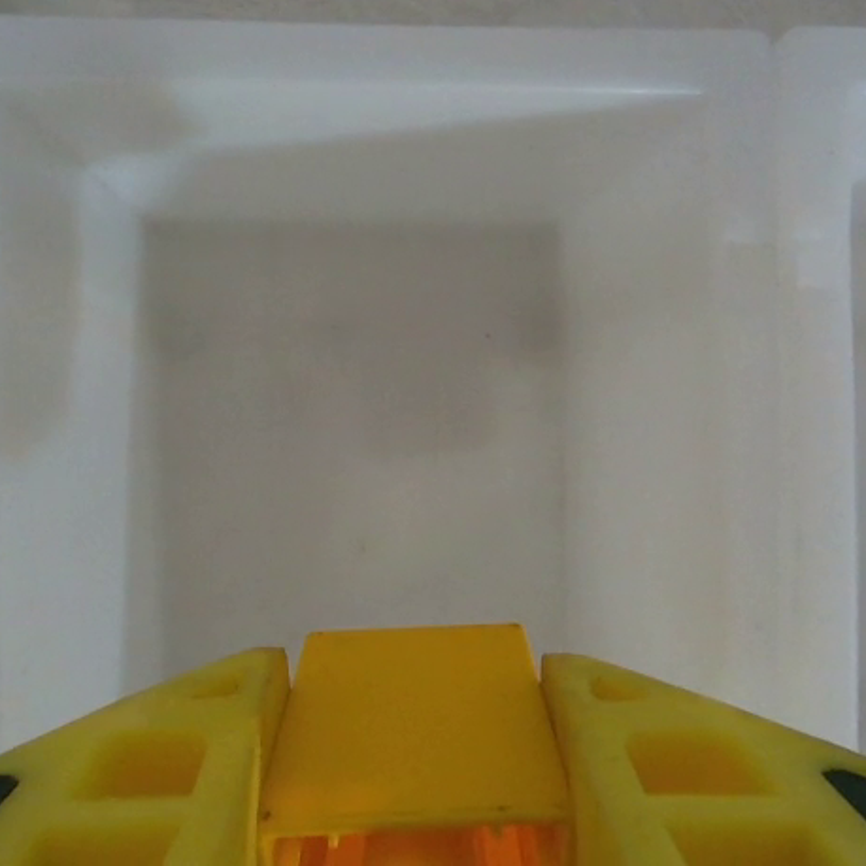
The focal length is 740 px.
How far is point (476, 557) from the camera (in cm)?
18.2
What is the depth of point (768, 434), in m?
0.105
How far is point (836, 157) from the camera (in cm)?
10.6
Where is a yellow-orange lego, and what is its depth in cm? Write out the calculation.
Location: (410, 725)
Edges: (274, 745), (557, 745)
Apparent size = 557 − 274 = 283 px
True size ≈ 2.6 cm
Distance from the camera = focal length × true size ÷ apparent size = 740 × 2.6 ÷ 283 = 6.8 cm
